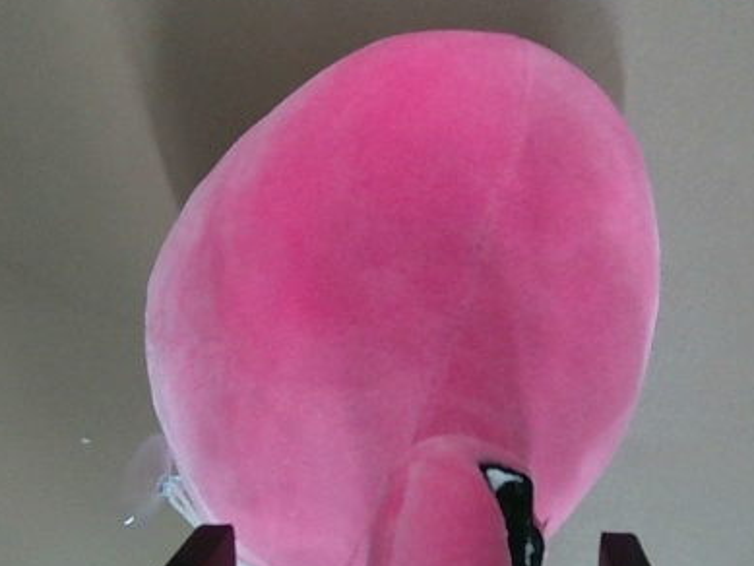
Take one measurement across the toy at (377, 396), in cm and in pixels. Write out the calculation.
True size: about 11.6 cm
Edge pixels: (154, 396), (636, 396)
Size in the image = 636 - 154 = 482 px
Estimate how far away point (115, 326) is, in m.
0.298
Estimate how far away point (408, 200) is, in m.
0.162
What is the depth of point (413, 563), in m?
0.123
